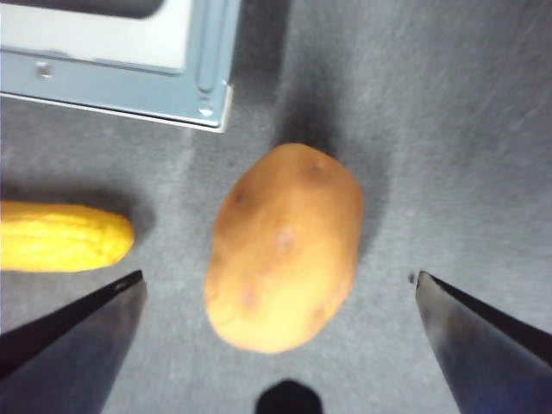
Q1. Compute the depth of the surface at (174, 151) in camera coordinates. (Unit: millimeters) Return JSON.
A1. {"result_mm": 214}

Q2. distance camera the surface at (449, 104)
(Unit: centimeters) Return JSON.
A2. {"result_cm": 19.0}

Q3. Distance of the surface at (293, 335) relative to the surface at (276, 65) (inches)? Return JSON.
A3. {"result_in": 5.2}

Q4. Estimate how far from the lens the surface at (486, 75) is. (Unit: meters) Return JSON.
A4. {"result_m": 0.186}

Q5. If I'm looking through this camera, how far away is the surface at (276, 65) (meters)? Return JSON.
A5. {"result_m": 0.201}

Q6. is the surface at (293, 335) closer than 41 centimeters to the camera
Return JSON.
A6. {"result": true}

